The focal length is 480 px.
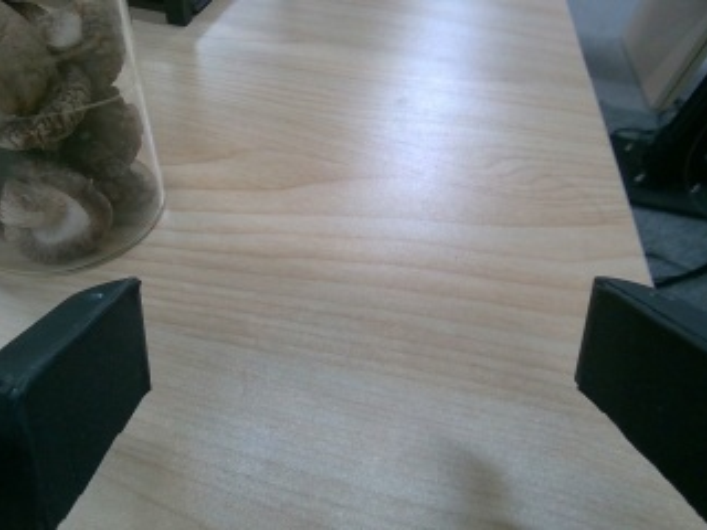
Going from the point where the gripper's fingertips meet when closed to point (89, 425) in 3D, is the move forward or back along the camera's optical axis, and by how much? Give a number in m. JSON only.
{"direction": "back", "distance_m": 0.046}

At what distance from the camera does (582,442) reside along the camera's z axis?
4.85 inches

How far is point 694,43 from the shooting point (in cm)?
146.5

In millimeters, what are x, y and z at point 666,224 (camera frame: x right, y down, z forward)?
(776, -102, 1243)

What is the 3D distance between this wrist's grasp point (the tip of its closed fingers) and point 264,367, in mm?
35

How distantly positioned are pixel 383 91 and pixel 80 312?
18.4cm

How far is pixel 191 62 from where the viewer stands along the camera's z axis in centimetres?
22.1

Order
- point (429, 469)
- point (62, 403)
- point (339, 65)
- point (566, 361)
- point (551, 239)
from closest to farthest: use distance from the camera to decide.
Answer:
point (62, 403)
point (429, 469)
point (566, 361)
point (551, 239)
point (339, 65)

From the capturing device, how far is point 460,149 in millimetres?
199

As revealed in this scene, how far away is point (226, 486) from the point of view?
0.346 feet

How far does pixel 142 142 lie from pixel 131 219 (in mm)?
23

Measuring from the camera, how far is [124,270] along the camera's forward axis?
13.9 cm

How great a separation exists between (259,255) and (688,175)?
1.448 meters

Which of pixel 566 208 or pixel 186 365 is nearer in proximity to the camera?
pixel 186 365

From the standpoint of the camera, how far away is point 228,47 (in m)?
0.234

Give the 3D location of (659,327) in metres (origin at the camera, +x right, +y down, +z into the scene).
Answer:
(0.048, 0.010, 0.078)

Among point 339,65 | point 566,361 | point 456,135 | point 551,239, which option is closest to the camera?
point 566,361

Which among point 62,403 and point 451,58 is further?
point 451,58

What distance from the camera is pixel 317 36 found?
0.252 metres

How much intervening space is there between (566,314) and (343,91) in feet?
0.446

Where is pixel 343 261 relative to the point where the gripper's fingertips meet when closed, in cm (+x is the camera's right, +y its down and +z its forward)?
(-0.5, -0.7, 3.9)

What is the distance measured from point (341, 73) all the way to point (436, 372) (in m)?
0.157

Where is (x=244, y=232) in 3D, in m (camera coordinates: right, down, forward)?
(-0.036, -0.010, 0.155)

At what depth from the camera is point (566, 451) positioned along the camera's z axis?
0.397 ft

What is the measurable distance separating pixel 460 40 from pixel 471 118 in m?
0.076

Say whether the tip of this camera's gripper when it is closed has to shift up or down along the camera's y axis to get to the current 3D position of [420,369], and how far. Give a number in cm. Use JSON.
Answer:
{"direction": "down", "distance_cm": 2.2}

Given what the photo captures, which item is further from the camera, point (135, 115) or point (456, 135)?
point (456, 135)
